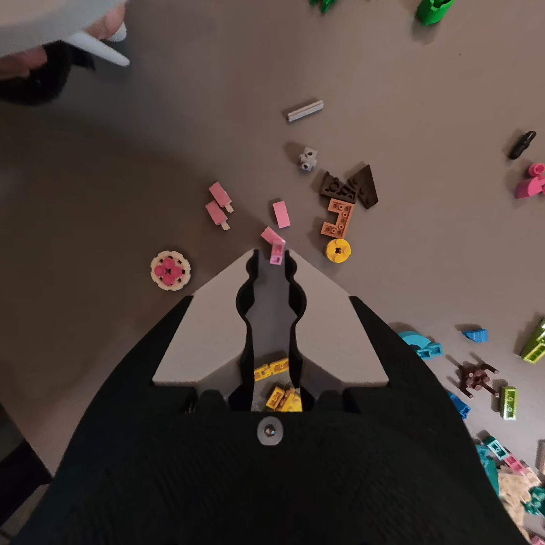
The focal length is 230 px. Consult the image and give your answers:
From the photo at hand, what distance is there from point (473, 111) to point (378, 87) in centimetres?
6.1

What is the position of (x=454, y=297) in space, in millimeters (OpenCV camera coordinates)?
(129, 18, 161)

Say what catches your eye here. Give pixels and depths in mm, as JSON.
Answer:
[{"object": "yellow round brick", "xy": [338, 250], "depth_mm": 157}, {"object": "grey table", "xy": [118, 176], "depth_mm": 161}, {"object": "grey bar", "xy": [305, 110], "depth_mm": 145}, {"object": "orange corner plate", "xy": [339, 219], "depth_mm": 153}]

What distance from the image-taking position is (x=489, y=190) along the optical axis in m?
0.150

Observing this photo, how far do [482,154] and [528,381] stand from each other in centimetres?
16.5

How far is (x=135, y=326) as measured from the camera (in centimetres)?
17.6

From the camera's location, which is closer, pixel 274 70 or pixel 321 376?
pixel 321 376

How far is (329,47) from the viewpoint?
143 millimetres

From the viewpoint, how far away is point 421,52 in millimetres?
141

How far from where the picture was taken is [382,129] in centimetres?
14.8

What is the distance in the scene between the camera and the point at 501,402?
167 millimetres

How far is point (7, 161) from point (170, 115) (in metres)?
0.124

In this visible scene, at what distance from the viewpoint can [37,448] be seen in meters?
0.196

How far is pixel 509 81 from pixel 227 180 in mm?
186

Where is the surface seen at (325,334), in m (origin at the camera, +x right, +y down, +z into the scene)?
(0.018, 0.021, 0.078)

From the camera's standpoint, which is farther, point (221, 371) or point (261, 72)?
point (261, 72)

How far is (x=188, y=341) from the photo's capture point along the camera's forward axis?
0.248ft

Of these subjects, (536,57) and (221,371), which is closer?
(221,371)
